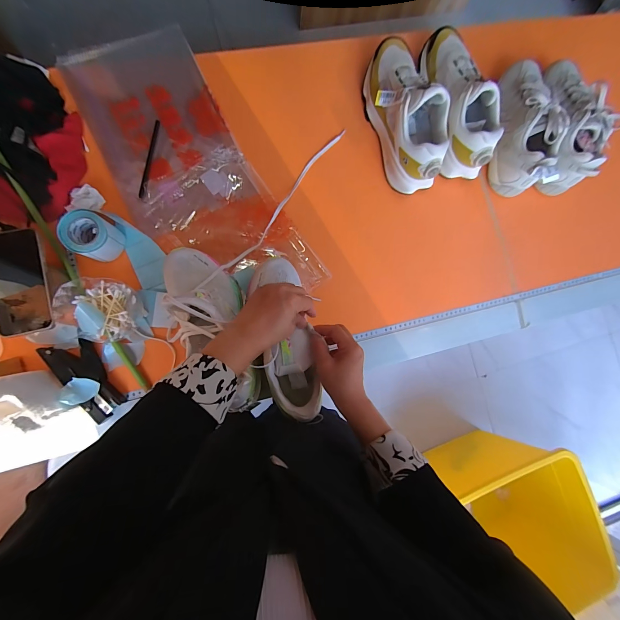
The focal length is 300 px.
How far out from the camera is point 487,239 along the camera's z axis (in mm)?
603

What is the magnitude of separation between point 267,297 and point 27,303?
0.57 meters

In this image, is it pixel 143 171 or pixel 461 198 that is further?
pixel 461 198

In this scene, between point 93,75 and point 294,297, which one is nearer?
point 294,297

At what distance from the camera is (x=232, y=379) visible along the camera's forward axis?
1.107 feet

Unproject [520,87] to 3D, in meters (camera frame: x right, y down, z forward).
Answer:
(0.399, -0.422, 0.567)

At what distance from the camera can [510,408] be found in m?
1.47

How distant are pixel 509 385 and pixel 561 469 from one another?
46.3cm

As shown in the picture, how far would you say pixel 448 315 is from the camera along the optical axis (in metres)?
0.60

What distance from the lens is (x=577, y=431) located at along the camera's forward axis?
1.52m

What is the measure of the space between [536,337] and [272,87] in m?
1.58

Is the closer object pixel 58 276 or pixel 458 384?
pixel 58 276

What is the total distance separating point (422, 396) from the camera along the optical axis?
53.51 inches

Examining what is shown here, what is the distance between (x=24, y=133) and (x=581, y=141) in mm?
981

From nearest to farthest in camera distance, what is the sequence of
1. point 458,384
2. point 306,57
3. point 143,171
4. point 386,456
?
point 386,456 < point 143,171 < point 306,57 < point 458,384

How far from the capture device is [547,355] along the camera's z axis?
4.841ft

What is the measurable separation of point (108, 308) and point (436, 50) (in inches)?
29.57

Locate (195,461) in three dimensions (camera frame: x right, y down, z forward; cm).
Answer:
(-13.2, 17.4, 34.4)

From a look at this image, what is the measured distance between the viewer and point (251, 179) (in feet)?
1.77

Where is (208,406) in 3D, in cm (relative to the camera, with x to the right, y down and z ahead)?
(-10.5, 10.1, 31.1)

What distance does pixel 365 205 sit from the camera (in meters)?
0.58

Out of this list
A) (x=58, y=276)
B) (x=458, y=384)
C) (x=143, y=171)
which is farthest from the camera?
(x=458, y=384)

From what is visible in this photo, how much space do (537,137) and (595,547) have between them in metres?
1.34
